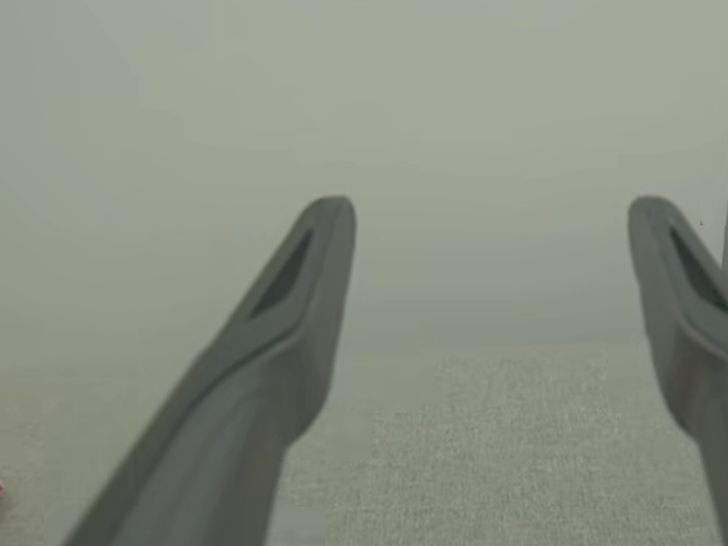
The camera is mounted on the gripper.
Q: Estimate the distance that separates point (229, 357) and point (9, 170). (in m)
A: Best guess: 0.749 m.
Q: Depth estimate for point (513, 331), please. (in m)
A: Somewhere near 0.732 m.
Q: How much distance separates the camera from point (640, 385) (m)?
A: 0.392 m from the camera.
Q: Find the depth of point (229, 357). (in m)
A: I'd say 0.082 m.
Q: how far between point (459, 239) and point (46, 334)
(in m)
A: About 0.443 m apart.
Q: Estimate the camera's range to point (15, 319). (in m)
A: Roughly 0.831 m.
Q: What is the true 3D distance from point (513, 331) to point (640, 385) (m)?
A: About 0.340 m, straight-line.
